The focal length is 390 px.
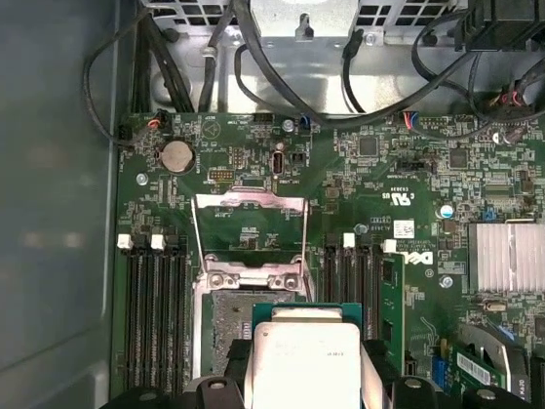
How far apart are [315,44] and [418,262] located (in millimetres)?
146

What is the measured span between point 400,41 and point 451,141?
3.17 inches

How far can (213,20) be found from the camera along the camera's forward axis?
257 millimetres

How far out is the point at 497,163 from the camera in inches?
9.56

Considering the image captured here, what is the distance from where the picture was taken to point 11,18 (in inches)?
6.24

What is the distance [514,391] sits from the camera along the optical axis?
0.17 metres

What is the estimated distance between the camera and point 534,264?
22.7cm

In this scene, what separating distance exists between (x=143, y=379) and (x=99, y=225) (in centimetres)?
9.9

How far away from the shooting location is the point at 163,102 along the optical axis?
0.898 ft

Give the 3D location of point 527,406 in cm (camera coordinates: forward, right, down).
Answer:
(9.7, 6.6, 5.2)

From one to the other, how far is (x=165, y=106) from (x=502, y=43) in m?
0.21

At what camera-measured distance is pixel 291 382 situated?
0.15m

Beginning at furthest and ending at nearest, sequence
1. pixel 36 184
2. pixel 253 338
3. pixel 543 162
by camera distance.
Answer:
pixel 543 162, pixel 36 184, pixel 253 338

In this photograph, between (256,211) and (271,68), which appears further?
(256,211)

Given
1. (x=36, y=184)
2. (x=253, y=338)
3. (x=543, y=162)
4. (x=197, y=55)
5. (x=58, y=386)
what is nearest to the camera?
(x=253, y=338)

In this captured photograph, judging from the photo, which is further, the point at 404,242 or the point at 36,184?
the point at 404,242

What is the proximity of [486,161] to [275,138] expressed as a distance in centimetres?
13.7

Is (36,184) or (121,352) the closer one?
(36,184)

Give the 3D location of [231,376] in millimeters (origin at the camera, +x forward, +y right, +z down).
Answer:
(118, -12, 53)

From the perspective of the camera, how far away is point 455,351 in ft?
0.69

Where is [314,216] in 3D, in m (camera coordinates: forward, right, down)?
(0.247, 0.027, 0.007)

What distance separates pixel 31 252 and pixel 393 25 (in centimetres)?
25.1

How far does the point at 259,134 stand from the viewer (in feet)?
0.83
